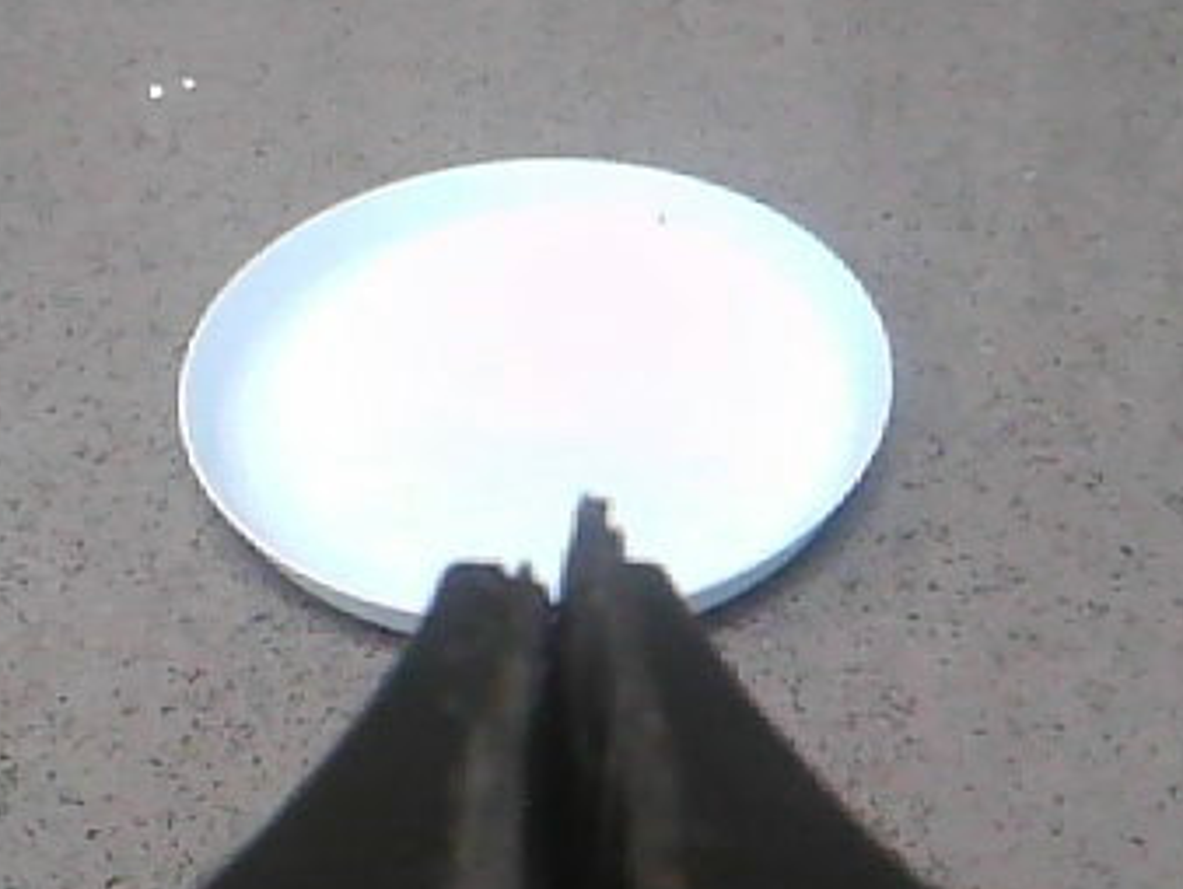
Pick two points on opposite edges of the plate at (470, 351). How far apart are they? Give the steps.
Real span: about 18.5 cm
Edges: (179, 414), (891, 364)
Span in the image = sqrt((891 - 179)^2 + (414 - 364)^2) = 714 px
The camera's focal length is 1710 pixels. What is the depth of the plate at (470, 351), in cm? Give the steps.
Depth = focal length * real span / span in the image = 1710 * 18.5 / 714 = 44.3 cm
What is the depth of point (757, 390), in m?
0.467
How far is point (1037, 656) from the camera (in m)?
0.390
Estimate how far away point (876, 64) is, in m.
0.601
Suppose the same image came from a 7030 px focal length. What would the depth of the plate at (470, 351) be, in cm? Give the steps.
Depth = focal length * real span / span in the image = 7030 * 18.5 / 714 = 182.1 cm
